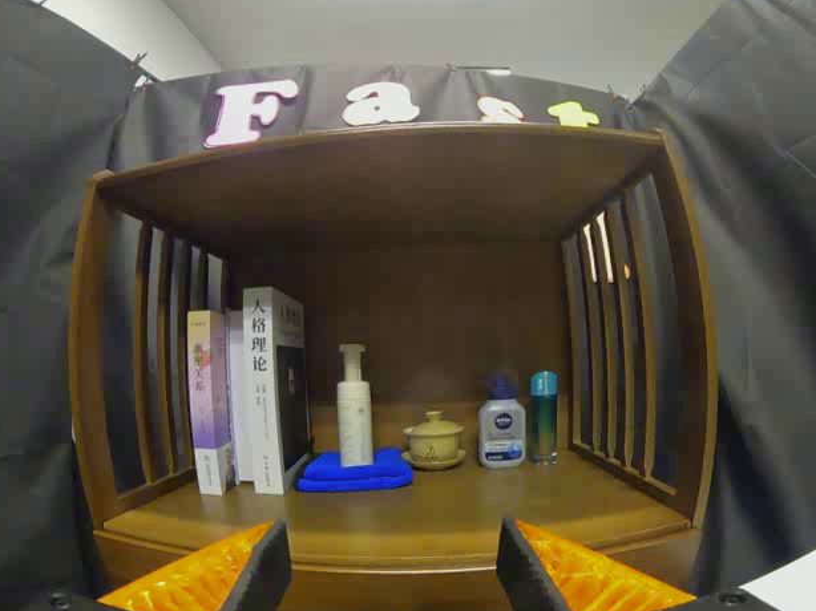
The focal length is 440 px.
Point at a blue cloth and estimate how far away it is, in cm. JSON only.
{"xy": [387, 474], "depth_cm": 48.5}
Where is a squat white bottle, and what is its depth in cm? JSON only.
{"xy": [500, 415], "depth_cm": 54.9}
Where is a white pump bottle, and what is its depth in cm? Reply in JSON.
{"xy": [352, 388], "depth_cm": 54.4}
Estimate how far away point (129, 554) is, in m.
0.295
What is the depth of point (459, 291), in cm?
65.7
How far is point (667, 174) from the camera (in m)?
0.310
